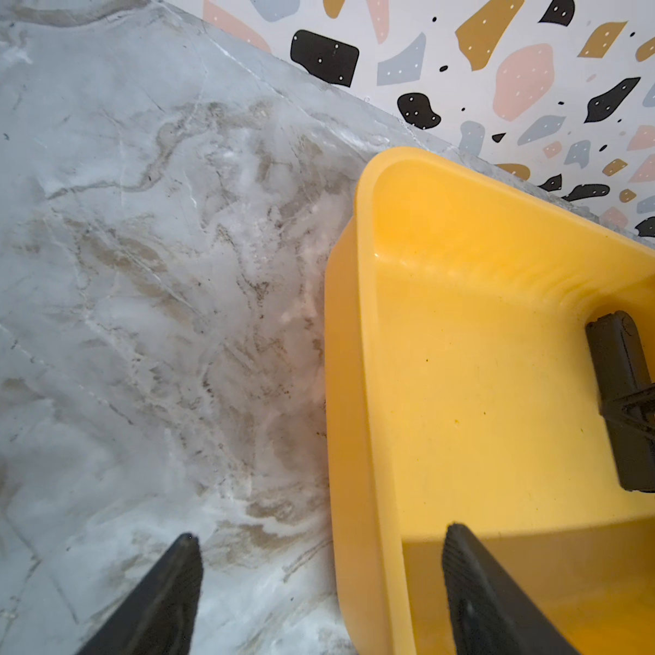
What lateral correction lines the TCP up with the shallow yellow plastic tray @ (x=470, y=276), in millimetres?
Answer:
109 to the right
How far past the fingertips, in the pointing direction, is the shallow yellow plastic tray, in millimetres? Number only.
Answer:
187
